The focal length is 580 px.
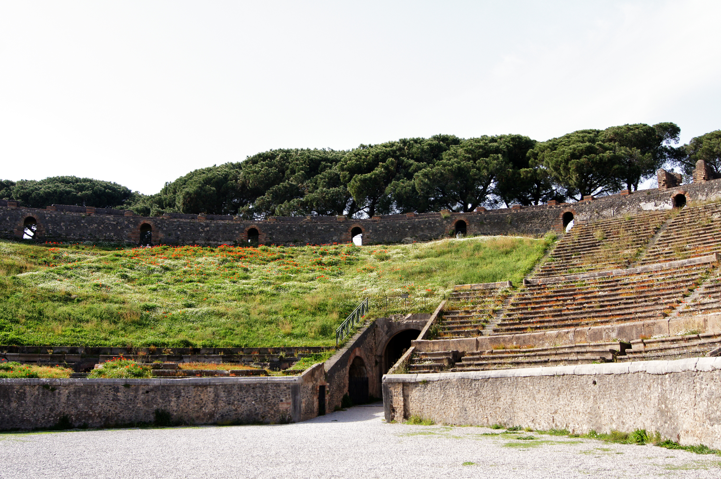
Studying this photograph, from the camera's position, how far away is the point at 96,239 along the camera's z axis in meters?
36.5

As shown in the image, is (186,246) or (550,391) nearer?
(550,391)

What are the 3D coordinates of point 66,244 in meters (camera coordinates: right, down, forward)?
(-17.83, 0.32, 34.84)

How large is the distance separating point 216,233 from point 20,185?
82.8 feet

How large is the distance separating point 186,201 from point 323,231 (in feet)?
48.9

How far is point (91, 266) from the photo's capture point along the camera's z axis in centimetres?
2995

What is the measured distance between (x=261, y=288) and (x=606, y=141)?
29857 millimetres

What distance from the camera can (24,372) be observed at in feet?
46.2

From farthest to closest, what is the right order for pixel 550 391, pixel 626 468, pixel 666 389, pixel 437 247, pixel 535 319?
pixel 437 247, pixel 535 319, pixel 550 391, pixel 666 389, pixel 626 468

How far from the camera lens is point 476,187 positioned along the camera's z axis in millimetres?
42500

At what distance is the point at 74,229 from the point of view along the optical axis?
3634 centimetres

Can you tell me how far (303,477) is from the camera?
7426 millimetres

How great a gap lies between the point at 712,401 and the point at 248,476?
634 cm

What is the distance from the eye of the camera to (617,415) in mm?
9320

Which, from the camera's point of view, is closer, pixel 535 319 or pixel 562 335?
pixel 562 335

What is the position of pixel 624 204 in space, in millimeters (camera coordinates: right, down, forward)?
(14451, -1926, 31469)

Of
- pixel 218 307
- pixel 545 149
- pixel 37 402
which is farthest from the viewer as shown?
pixel 545 149

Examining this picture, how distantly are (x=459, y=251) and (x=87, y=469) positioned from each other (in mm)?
25364

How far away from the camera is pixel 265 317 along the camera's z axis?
22.4 m

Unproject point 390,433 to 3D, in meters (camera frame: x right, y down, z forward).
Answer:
(0.59, 3.85, 11.39)

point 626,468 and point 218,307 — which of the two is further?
point 218,307

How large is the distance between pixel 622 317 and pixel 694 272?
156 inches

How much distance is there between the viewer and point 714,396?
25.7 feet
